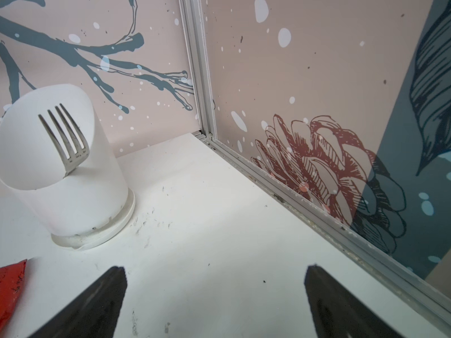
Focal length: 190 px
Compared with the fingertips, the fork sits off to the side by 13cm to the left.
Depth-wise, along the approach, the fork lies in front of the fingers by 10cm.
